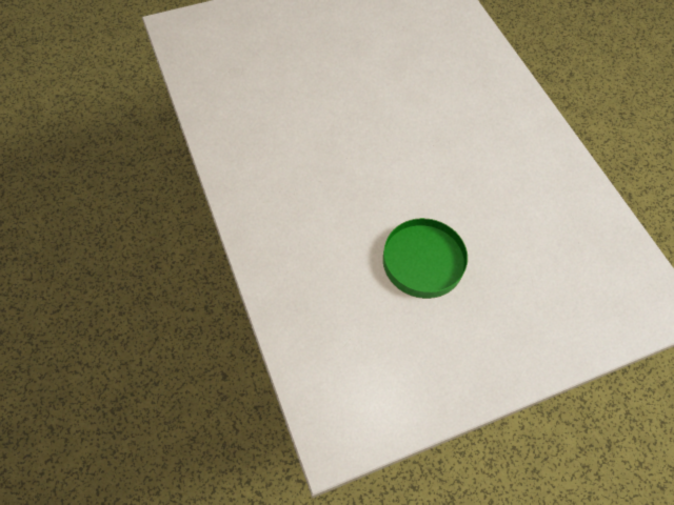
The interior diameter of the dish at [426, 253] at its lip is 129 mm.
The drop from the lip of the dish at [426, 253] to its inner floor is 21 mm.
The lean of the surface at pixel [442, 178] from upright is 90 degrees.
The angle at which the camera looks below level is 62 degrees.
